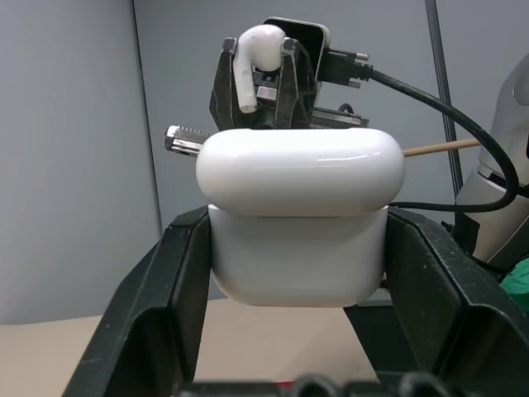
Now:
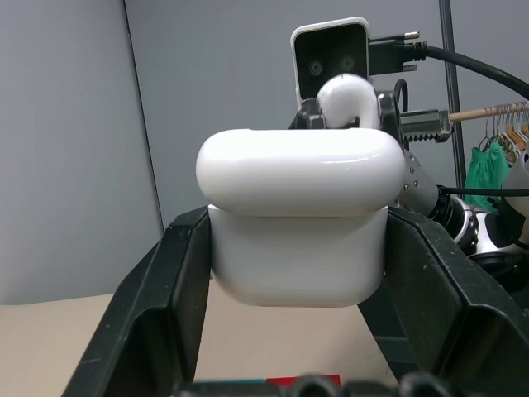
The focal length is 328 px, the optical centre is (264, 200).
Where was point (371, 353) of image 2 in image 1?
[361, 367]
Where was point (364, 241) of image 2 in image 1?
moved
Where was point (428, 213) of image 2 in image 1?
hidden
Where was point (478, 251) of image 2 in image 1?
hidden
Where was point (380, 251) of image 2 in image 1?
on the gripper
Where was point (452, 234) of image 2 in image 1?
hidden
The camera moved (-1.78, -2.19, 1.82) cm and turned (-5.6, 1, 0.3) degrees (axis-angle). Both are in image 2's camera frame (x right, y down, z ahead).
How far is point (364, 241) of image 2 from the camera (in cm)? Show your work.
In image 1: it moved, so can't triangulate
Estimated depth ≈ 8.6 cm
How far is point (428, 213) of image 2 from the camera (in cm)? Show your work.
In image 1: hidden, so can't triangulate
Estimated depth ≈ 30.4 cm
